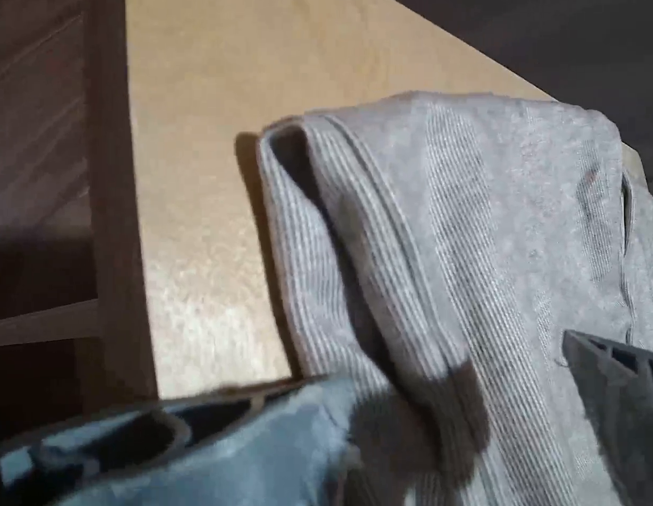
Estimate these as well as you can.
I'm trying to figure out if the point at (493, 402) or the point at (54, 90) is closer to the camera. Which? The point at (493, 402)
I'm trying to figure out if the point at (582, 84) or the point at (118, 3) is closer to the camera. Which? The point at (118, 3)
I'm trying to figure out if the point at (563, 266) or the point at (146, 68) is closer to the camera. Which? The point at (146, 68)
depth from camera for the point at (330, 316) 11.1 centimeters
Estimate the distance that separates the point at (118, 3) and the point at (493, 402). 12.0 centimeters
